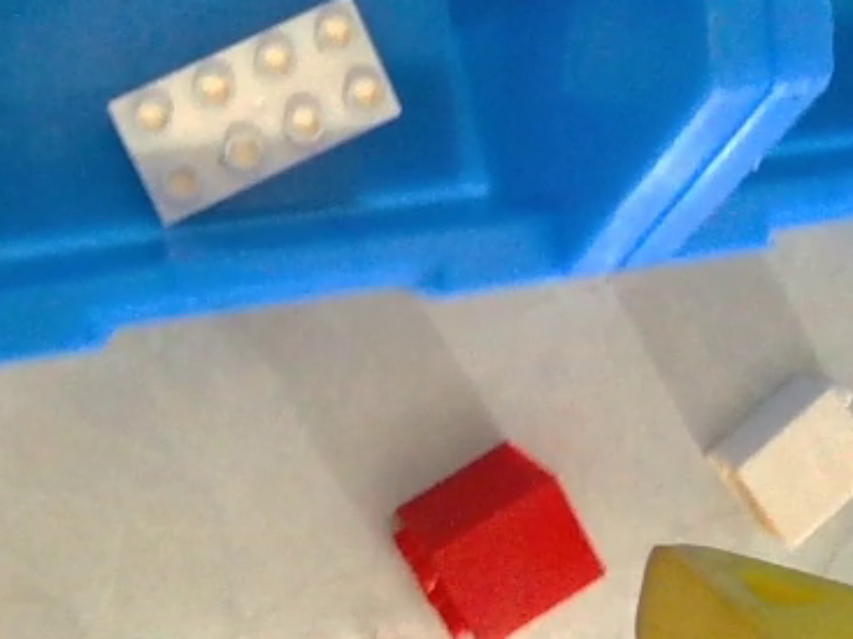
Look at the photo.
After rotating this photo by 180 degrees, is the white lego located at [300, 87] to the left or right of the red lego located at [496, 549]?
right

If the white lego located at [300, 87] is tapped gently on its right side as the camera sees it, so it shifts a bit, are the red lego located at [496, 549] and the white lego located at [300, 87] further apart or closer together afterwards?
further apart

